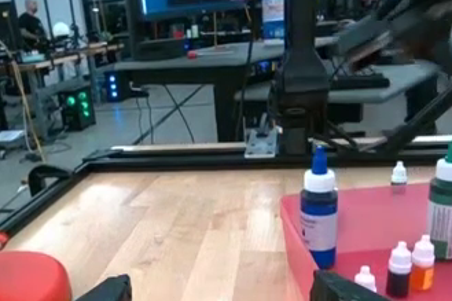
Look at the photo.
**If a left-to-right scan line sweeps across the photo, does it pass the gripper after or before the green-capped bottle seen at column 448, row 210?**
before

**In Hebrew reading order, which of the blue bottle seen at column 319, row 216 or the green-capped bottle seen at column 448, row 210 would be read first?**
the green-capped bottle

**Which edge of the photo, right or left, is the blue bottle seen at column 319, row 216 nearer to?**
right

